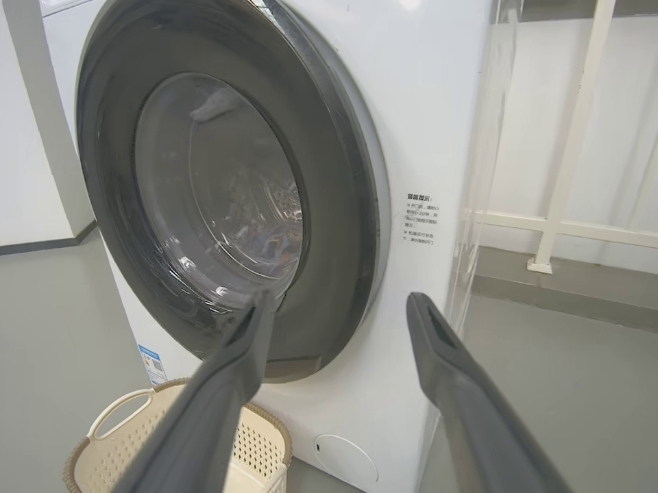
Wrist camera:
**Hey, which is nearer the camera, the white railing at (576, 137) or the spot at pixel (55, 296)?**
The white railing at (576, 137)

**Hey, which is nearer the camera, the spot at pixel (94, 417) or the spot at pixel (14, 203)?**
The spot at pixel (94, 417)

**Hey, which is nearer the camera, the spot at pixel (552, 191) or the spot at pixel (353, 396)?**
The spot at pixel (353, 396)

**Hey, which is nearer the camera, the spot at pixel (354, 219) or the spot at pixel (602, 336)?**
The spot at pixel (354, 219)

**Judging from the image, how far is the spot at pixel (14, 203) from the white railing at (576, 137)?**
About 79.1 inches

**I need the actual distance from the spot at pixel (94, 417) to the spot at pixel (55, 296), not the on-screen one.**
About 25.3 inches

